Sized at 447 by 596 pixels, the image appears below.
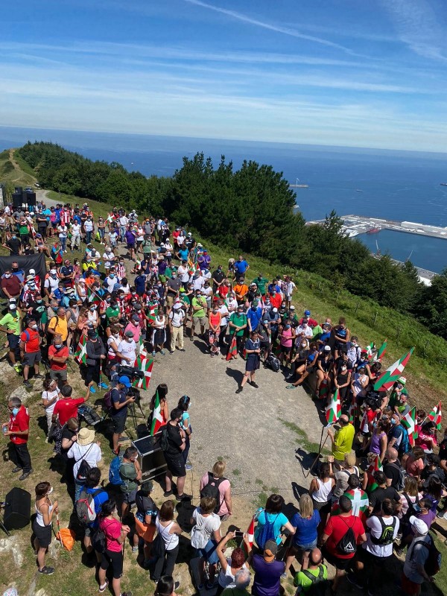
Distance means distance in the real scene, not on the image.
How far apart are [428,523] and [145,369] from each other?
6.72 meters

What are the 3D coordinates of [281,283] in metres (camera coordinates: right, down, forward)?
(2.46, -0.61, 16.22)

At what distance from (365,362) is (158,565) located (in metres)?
7.61

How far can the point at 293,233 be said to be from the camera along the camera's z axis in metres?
40.8

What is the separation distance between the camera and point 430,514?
6156mm

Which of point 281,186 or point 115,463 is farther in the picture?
point 281,186

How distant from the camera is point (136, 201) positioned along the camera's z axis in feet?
188

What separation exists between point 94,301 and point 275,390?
637 centimetres

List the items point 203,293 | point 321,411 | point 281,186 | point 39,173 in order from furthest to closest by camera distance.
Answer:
point 39,173 > point 281,186 > point 203,293 > point 321,411

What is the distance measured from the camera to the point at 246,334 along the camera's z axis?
42.1 feet

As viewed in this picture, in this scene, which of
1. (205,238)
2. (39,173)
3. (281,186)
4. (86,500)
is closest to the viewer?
(86,500)

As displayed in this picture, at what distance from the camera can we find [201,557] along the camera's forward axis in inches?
222

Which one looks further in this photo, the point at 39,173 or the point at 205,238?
the point at 39,173

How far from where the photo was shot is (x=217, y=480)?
6.02 metres

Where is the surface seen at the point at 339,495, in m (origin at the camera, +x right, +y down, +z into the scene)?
(1.99, 3.39, 6.60)

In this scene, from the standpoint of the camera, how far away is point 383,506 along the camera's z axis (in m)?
5.69

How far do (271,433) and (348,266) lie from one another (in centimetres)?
4488

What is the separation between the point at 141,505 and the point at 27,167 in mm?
78618

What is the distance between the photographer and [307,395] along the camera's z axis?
38.0 ft

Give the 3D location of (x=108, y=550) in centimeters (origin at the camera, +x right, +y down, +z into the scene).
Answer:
(-159, 349, 531)

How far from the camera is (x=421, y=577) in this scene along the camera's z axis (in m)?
5.67

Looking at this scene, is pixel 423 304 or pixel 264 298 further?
pixel 423 304

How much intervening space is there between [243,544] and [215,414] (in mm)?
4389
